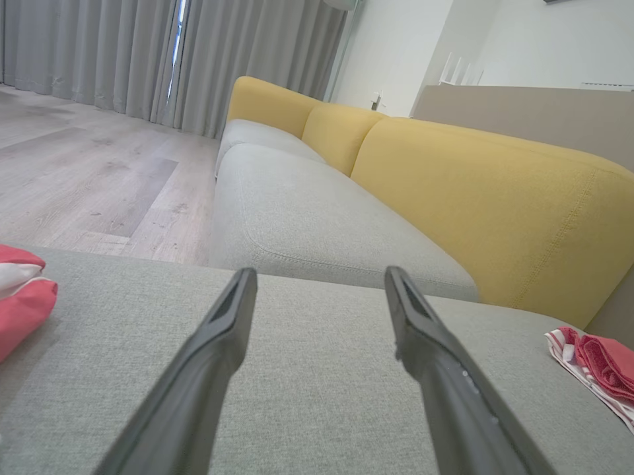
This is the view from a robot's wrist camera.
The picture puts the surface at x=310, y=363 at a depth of 0.25 m.
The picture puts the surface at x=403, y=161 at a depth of 1.22 m.
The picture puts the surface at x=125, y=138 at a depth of 2.29 m.
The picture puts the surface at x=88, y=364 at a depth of 0.19 m.
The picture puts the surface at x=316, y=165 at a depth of 1.33 m.
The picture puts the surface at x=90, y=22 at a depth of 2.76 m.
